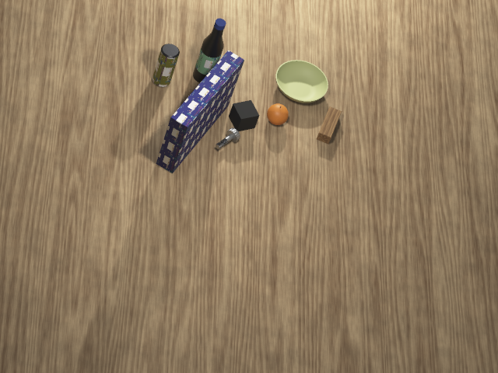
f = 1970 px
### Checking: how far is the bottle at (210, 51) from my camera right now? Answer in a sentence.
The bottle at (210, 51) has a depth from the camera of 5.51 meters.

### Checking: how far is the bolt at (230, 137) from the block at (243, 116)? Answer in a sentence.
Measured in 3D, the distance from the bolt at (230, 137) to the block at (243, 116) is 0.07 meters.

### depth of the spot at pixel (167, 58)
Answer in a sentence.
Looking through the camera, the spot at pixel (167, 58) is about 5.47 meters away.

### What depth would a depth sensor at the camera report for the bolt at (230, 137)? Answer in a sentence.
The range from the camera to the bolt at (230, 137) is 5.48 meters.

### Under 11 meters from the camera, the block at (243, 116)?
yes

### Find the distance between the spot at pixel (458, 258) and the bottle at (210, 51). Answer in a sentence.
The actual distance between the spot at pixel (458, 258) and the bottle at (210, 51) is close to 0.90 meters.

